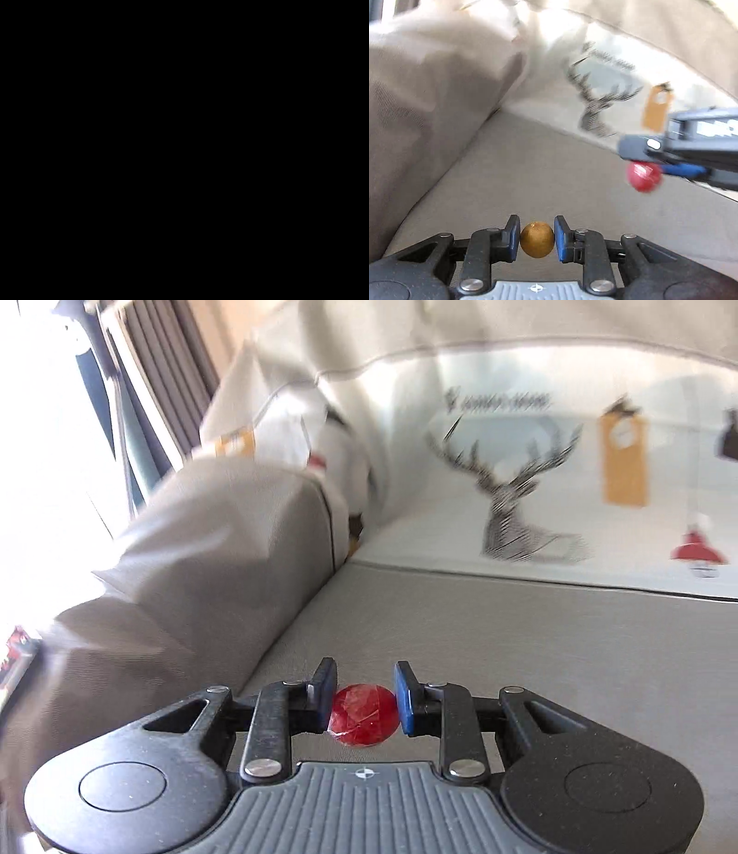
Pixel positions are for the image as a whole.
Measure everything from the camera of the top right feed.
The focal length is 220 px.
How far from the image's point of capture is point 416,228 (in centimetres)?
16.2

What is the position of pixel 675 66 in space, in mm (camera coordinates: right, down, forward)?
(305, -211, 462)

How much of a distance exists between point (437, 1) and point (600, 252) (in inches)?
22.45

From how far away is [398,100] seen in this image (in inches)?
5.00

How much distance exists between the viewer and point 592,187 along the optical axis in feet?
1.071

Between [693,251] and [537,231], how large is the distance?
0.307 metres

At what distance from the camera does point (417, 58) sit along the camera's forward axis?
0.148 m

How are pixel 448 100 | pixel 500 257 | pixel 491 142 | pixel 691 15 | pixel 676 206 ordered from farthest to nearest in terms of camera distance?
1. pixel 691 15
2. pixel 676 206
3. pixel 491 142
4. pixel 448 100
5. pixel 500 257

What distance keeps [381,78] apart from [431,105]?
0.053m

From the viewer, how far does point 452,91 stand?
0.195 m

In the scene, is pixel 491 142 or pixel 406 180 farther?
pixel 491 142

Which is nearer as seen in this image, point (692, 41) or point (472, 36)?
point (472, 36)

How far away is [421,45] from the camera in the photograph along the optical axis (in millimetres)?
163

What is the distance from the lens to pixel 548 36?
17.70 inches

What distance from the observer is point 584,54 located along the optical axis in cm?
47.3

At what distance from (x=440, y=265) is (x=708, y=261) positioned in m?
0.389

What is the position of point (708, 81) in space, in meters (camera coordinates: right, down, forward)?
(0.414, -0.189, 0.465)
